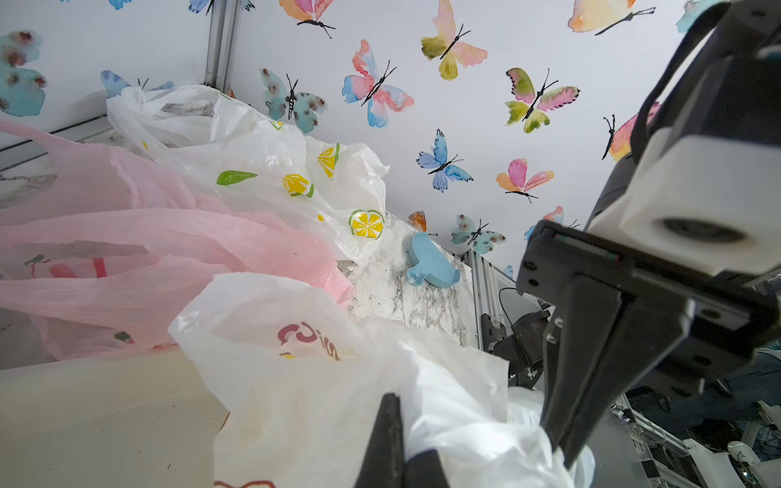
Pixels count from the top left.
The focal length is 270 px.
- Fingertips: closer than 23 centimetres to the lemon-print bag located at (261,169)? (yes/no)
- No.
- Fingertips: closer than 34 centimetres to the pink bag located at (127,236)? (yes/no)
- Yes.
